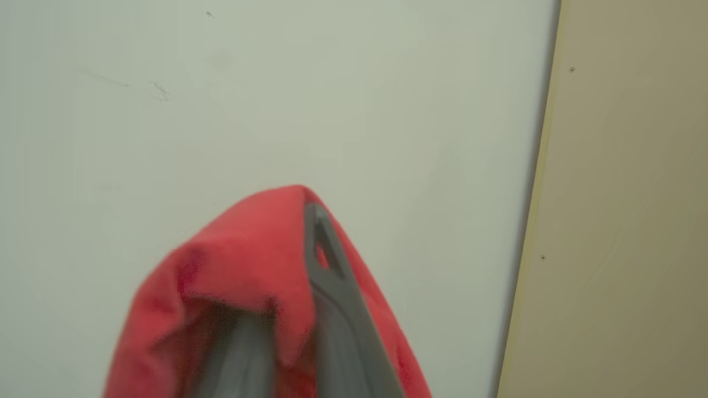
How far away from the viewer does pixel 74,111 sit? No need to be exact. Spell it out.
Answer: Thirty-one centimetres.
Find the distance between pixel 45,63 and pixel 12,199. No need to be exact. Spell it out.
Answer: Eleven centimetres.
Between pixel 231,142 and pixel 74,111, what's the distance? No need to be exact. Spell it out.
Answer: Sixteen centimetres.
